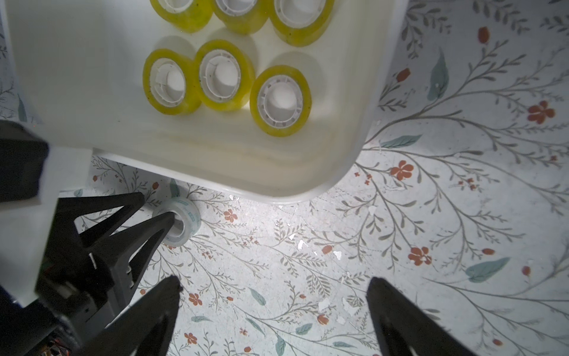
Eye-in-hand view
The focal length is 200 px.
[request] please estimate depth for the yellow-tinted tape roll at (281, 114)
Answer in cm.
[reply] 17.1
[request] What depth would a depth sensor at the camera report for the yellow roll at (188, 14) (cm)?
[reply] 15.3
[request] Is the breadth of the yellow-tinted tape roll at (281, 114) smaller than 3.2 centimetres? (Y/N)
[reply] N
